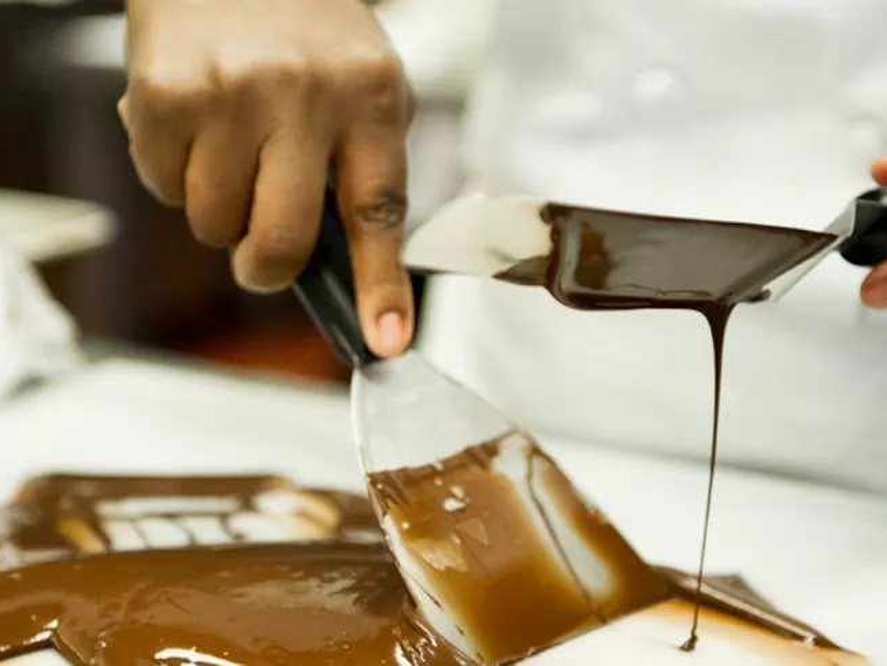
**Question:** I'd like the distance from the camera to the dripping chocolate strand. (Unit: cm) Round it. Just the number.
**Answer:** 60

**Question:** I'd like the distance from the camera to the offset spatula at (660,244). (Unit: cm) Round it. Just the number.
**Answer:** 53

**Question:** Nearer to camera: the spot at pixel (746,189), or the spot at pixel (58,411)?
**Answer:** spot at pixel (746,189)

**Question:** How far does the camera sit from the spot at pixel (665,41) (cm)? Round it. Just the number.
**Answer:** 72

